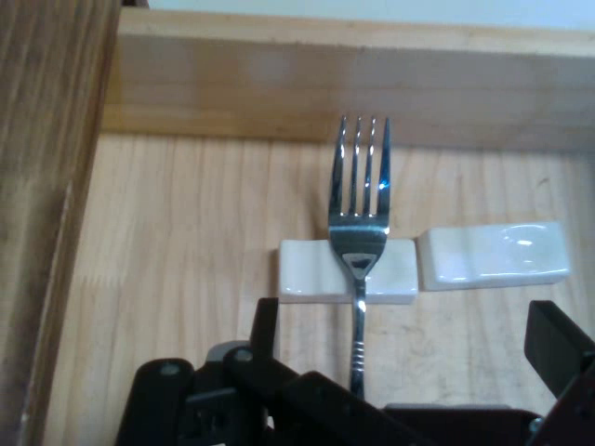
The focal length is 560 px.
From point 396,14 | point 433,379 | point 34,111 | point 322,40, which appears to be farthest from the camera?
point 396,14

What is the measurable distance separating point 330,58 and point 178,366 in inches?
7.46

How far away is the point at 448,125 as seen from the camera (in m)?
0.324

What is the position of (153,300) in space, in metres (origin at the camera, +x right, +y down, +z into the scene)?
(-0.079, 0.043, 0.308)

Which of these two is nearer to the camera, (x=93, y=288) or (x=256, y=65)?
(x=256, y=65)

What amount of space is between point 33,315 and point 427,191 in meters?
0.226

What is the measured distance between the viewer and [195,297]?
1.014 ft

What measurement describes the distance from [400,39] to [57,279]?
0.181 meters

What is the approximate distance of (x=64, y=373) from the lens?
0.293 m

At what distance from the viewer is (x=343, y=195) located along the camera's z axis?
31.6cm

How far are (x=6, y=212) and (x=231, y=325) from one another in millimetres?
135

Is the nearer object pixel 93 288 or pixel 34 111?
pixel 34 111

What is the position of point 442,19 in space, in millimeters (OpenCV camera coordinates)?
(100, -140, 391)

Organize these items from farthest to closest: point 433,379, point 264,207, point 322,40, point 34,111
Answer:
point 264,207
point 433,379
point 322,40
point 34,111

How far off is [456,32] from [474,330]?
155 millimetres

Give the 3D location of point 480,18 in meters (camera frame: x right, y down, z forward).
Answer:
(0.126, -0.141, 0.392)

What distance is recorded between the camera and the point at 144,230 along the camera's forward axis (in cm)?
32.2

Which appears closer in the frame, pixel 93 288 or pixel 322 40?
pixel 322 40

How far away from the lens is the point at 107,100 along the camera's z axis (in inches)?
12.25

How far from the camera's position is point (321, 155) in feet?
1.126

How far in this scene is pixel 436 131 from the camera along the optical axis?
0.330 m

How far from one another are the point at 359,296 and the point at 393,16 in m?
0.210

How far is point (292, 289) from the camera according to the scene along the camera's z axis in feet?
0.969
